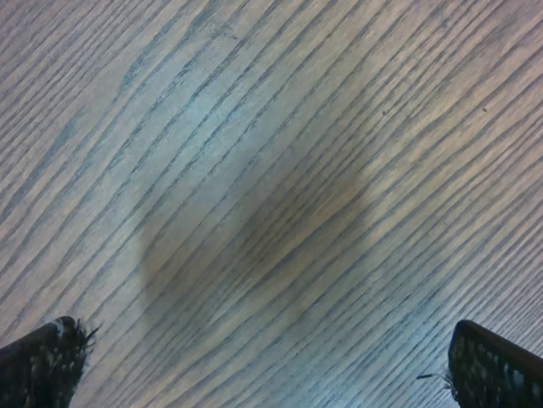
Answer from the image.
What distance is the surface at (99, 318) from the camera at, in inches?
7.4 in or so.

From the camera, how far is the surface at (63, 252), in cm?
Around 18.5 cm.

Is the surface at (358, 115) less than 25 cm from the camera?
yes

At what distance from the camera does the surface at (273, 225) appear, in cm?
Roughly 18.8 cm from the viewpoint.

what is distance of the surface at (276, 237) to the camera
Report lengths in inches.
Its depth is about 7.4 in.

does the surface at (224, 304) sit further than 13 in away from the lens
no

